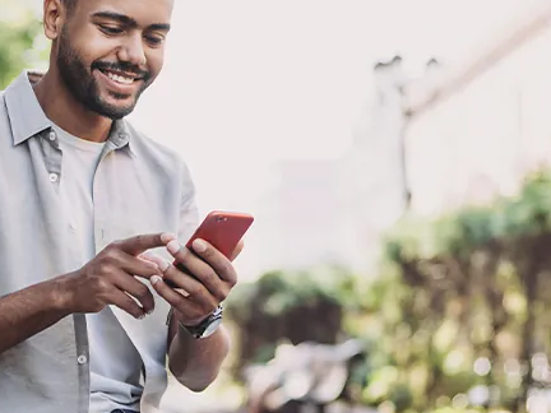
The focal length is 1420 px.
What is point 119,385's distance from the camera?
3193 mm

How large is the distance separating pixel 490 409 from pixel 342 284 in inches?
569

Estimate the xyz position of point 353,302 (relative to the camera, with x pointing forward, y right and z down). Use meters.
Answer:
(26.69, 1.47, 1.80)

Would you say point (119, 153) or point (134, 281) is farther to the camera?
point (119, 153)

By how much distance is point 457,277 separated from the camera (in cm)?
1532

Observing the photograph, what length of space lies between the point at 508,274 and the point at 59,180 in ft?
37.5

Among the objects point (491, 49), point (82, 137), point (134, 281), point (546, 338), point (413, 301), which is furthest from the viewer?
point (491, 49)

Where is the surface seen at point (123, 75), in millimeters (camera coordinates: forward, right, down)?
(3172, -341, -292)

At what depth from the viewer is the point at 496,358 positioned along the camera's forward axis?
14523 mm

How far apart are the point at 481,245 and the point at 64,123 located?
11.4 metres

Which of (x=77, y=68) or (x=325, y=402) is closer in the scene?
(x=77, y=68)

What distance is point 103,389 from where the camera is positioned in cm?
317

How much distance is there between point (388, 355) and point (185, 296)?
14.4 metres

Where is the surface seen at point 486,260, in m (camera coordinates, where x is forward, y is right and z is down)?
(14.51, 2.15, 0.55)

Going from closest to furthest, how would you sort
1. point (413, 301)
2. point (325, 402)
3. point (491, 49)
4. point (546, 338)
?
point (546, 338) → point (413, 301) → point (325, 402) → point (491, 49)

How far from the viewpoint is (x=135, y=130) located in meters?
3.46

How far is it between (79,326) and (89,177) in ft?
1.29

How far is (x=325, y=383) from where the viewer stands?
22751 millimetres

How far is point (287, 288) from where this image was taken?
29356mm

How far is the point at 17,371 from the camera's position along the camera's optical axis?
10.1ft

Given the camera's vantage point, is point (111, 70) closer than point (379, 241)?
Yes

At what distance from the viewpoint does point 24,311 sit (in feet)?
9.49

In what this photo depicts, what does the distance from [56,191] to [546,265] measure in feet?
34.2
